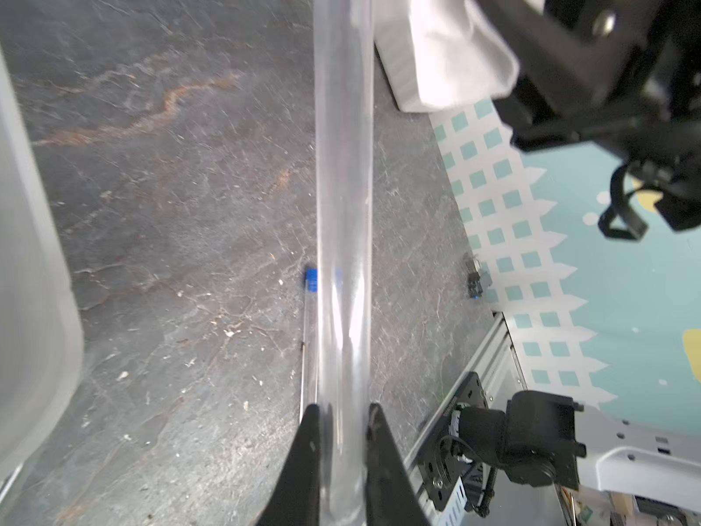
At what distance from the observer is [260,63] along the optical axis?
12.33 inches

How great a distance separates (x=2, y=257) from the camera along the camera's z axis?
0.506 feet

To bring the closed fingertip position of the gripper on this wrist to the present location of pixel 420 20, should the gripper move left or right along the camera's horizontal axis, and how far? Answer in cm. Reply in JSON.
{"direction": "right", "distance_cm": 3.5}

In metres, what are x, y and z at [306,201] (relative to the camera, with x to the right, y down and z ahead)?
(-0.048, -0.064, 0.323)

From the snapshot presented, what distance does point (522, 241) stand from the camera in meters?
0.607

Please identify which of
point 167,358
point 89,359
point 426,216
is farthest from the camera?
point 426,216

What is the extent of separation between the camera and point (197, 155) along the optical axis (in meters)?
0.244

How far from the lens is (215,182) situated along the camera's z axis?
250 millimetres

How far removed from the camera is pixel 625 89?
11.8 centimetres

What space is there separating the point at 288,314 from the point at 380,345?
0.136 m

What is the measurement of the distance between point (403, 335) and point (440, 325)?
0.104 meters

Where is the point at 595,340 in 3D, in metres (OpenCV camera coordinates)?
(0.462, 0.136, 0.575)

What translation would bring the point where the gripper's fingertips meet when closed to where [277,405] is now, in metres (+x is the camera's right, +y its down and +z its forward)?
(-0.059, 0.066, 0.156)

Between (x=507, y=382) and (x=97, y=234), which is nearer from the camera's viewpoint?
(x=97, y=234)

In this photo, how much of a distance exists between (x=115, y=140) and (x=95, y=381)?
15.3 cm

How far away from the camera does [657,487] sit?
294mm

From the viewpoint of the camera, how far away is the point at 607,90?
4.66 inches

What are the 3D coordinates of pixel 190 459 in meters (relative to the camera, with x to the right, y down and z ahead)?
(-0.110, 0.126, 0.200)

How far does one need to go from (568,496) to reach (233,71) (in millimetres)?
968

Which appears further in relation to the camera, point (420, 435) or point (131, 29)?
point (420, 435)

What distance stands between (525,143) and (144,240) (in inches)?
10.22

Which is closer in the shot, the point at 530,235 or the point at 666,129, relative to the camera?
the point at 666,129

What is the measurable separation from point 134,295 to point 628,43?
0.283 m

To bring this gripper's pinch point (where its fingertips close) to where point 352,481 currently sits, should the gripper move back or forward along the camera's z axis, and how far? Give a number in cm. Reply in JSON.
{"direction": "back", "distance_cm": 1.9}

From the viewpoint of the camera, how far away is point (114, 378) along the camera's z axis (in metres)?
0.179

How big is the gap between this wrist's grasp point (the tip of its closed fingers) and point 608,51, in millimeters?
164

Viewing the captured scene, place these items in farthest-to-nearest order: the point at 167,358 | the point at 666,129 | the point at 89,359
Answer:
1. the point at 167,358
2. the point at 89,359
3. the point at 666,129
